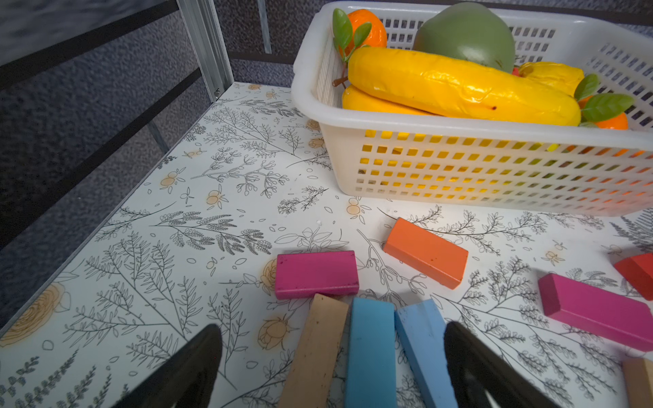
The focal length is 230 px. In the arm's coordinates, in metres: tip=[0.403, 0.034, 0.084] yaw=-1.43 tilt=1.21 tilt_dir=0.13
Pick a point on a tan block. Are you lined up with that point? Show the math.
Tan block: at (318, 350)
Spot straight below the gripper: (328, 360)
Offset right in the picture: about -0.006 m
Offset up in the picture: about 0.005 m
Picture right, in the arm's axes = (cos(yaw), sin(yaw)) = (cos(-1.43), sin(-1.43)) = (0.140, -0.990)
Picture up, in the arm's axes = (-sin(yaw), cos(yaw)) = (0.990, 0.140)
Move = offset right * picture right + offset up * picture up = -0.006 * (0.140, -0.990) + 0.005 * (0.990, 0.140) = (0.004, 0.007) m
Target = tip + move = (0.403, 0.034) + (0.004, 0.007) = (0.407, 0.041) m
Length of the move = sqrt(0.004^2 + 0.007^2) = 0.008 m
Lined up (within 0.02 m)? 0.008 < 0.02, so yes
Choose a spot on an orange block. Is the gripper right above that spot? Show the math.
Orange block: at (426, 252)
Spot straight below the gripper: (328, 360)
Offset right in the picture: about 0.076 m
Offset up in the picture: about 0.067 m
Picture right, in the arm's axes = (cos(yaw), sin(yaw)) = (cos(-1.43), sin(-1.43)) = (0.140, -0.990)
Picture up, in the arm's axes = (-sin(yaw), cos(yaw)) = (0.990, 0.140)
Move = offset right * picture right + offset up * picture up = 0.076 * (0.140, -0.990) + 0.067 * (0.990, 0.140) = (0.077, -0.066) m
Target = tip + move = (0.403, 0.034) + (0.077, -0.066) = (0.480, -0.032) m
Length of the move = sqrt(0.077^2 + (-0.066)^2) = 0.101 m
Lined up (within 0.02 m)? 0.101 >= 0.02, so no
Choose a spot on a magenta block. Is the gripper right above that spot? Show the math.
Magenta block: at (315, 274)
Spot straight below the gripper: (328, 360)
Offset right in the picture: about -0.010 m
Offset up in the picture: about 0.050 m
Picture right, in the arm's axes = (cos(yaw), sin(yaw)) = (cos(-1.43), sin(-1.43)) = (0.140, -0.990)
Picture up, in the arm's axes = (-sin(yaw), cos(yaw)) = (0.990, 0.140)
Move = offset right * picture right + offset up * picture up = -0.010 * (0.140, -0.990) + 0.050 * (0.990, 0.140) = (0.048, 0.017) m
Target = tip + move = (0.403, 0.034) + (0.048, 0.017) = (0.451, 0.051) m
Length of the move = sqrt(0.048^2 + 0.017^2) = 0.051 m
Lined up (within 0.02 m)? 0.051 >= 0.02, so no
